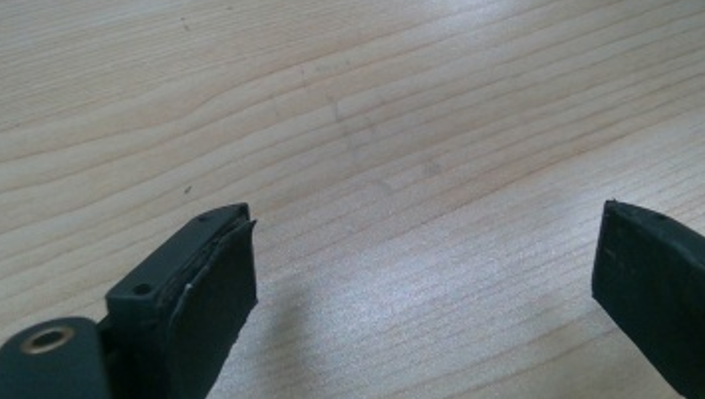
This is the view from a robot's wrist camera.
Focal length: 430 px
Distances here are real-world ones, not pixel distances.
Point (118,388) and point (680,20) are 210 millimetres apart.
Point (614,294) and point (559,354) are 29 millimetres apart.
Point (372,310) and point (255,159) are 63 millimetres apart.
